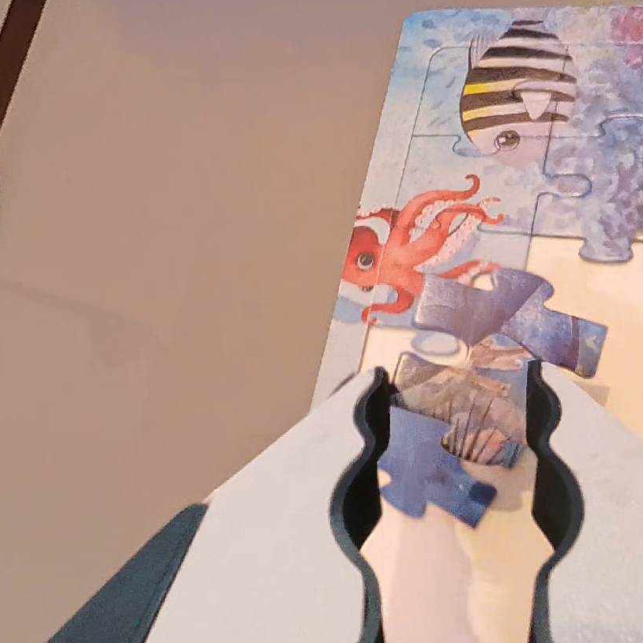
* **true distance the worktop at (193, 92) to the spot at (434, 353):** 17.0 cm
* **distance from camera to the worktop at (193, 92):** 28.0 cm
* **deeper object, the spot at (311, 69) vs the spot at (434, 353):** the spot at (311, 69)
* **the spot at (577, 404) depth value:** 10.8 cm
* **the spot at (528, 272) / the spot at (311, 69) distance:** 12.0 cm
